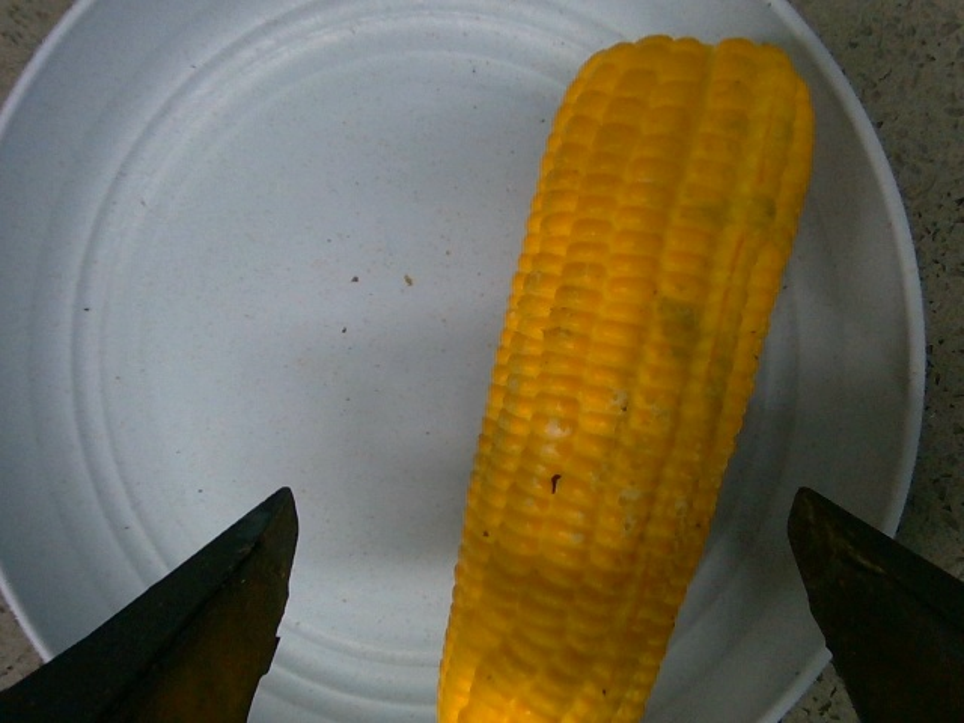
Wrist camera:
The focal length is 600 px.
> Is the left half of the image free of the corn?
yes
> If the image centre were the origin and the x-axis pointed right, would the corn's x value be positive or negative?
positive
